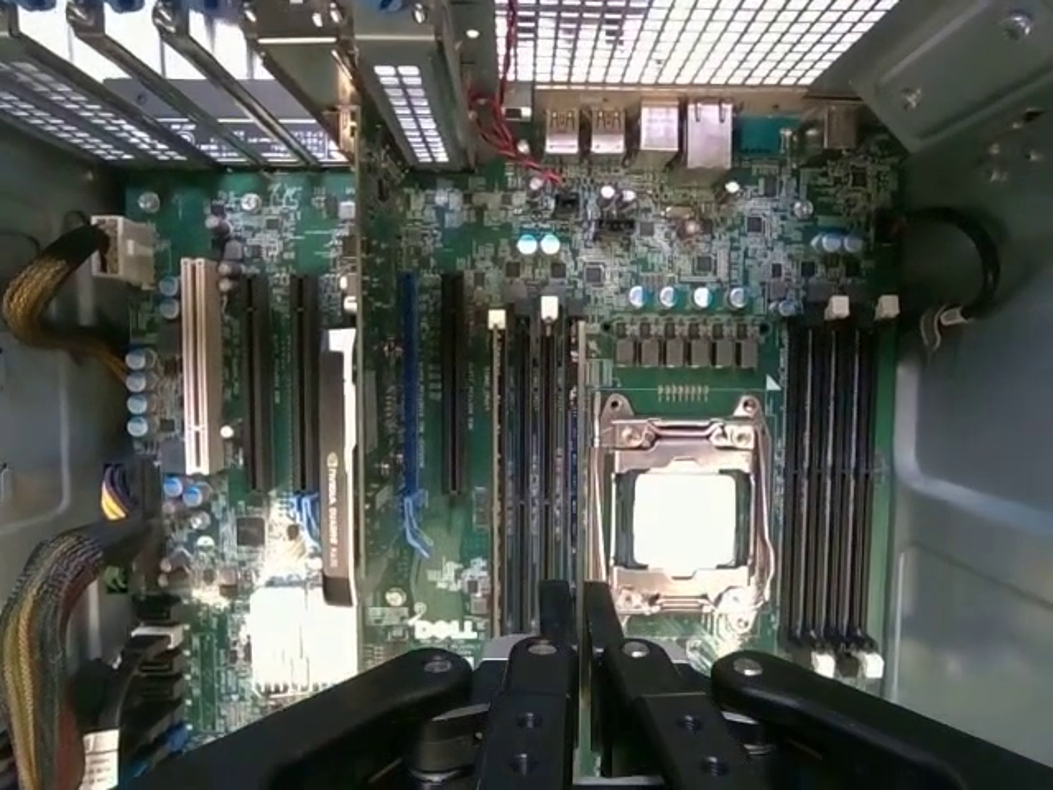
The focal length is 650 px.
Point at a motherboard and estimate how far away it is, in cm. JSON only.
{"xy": [422, 395], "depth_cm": 27.2}
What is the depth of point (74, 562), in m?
0.196
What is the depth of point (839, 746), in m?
0.086
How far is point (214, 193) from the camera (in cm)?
26.5
